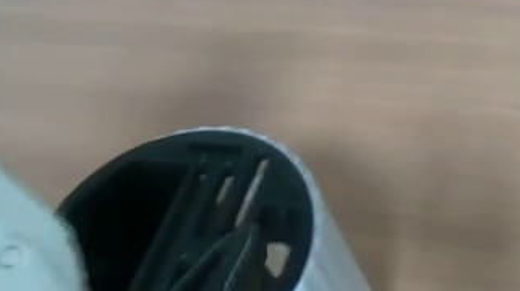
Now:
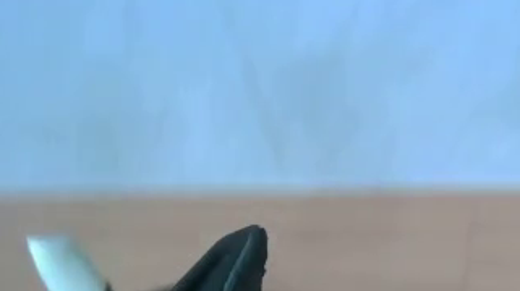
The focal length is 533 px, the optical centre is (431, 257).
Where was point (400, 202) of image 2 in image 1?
[496, 9]
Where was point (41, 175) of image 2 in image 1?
out of view
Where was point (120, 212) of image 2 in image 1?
out of view
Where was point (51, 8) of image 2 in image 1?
out of view
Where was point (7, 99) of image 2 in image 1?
out of view
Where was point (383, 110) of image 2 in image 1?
out of view
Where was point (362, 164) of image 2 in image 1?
out of view
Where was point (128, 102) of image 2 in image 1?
out of view
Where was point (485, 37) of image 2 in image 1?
out of view
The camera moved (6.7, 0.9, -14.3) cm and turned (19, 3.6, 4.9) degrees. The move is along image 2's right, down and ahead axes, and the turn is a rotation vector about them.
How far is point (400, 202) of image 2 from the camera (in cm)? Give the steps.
Same point in image 1: (496, 9)
Lens distortion: small
Corrected for the turn = (496, 9) rotated by (-19, -3.6, -4.9) degrees = (445, 199)
Parallax in x = 445 - 400 = 45 px
Pixels from centre = 445 - 431 = 14 px
Depth = (focal length * move right - pixels from centre * move ahead) / parallax = (533 * 6.7 - 14 * (-14.3)) / 45 = (3571.1 - (-200.2)) / 45 = 3771.3 / 45 = 83.8 cm
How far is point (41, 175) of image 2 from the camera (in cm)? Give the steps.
Same point in image 1: out of view, so can't triangulate
Estimated depth ≈ 91.7 cm
